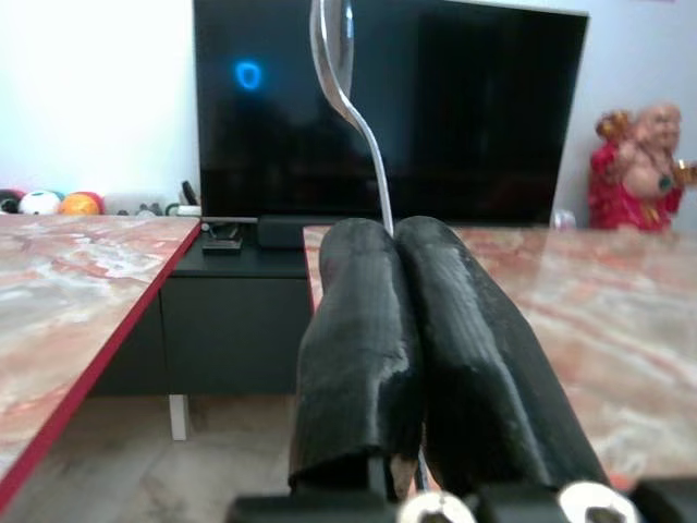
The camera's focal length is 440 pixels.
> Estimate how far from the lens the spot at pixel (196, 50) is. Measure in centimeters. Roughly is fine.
Approximately 112 centimeters
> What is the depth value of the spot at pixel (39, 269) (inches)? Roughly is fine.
Approximately 19 inches
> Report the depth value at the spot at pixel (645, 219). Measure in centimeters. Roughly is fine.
Approximately 127 centimeters
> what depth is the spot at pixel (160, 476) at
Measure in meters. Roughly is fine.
Approximately 1.07 meters
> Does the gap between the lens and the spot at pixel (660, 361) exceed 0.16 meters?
Yes
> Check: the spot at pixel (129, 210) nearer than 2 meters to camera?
Yes
